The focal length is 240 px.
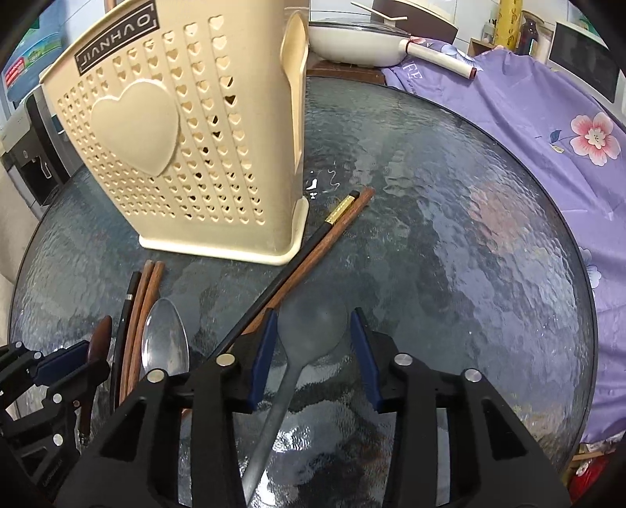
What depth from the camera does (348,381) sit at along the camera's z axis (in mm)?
112

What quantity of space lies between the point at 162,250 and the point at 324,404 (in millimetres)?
154

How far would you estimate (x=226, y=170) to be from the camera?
0.310 ft

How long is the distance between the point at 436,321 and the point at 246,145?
13.9cm

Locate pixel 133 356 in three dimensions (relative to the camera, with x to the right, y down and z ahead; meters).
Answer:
(-0.109, 0.063, 0.106)

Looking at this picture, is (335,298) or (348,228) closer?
(335,298)

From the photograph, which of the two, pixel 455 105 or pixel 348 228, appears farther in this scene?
pixel 455 105

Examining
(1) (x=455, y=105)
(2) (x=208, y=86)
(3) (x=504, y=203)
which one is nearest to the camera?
(2) (x=208, y=86)

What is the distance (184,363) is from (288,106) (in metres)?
0.135

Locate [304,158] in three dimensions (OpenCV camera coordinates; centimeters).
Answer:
(-0.7, -9.0, 22.0)

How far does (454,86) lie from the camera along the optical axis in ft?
1.304

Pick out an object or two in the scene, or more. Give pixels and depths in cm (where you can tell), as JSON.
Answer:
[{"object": "holder", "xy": [184, 129], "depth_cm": 7.5}, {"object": "purple flowered cloth", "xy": [548, 117]}, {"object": "white pan", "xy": [352, 43]}, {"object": "translucent grey spoon", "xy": [309, 332], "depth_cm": 12.8}]

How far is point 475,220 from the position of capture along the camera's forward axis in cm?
17.7

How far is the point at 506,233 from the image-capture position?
6.68 inches

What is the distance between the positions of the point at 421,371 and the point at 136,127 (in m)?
0.146

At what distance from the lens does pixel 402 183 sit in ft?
0.656

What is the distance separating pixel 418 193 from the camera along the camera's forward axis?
0.634 ft

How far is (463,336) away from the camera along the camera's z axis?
0.122 m
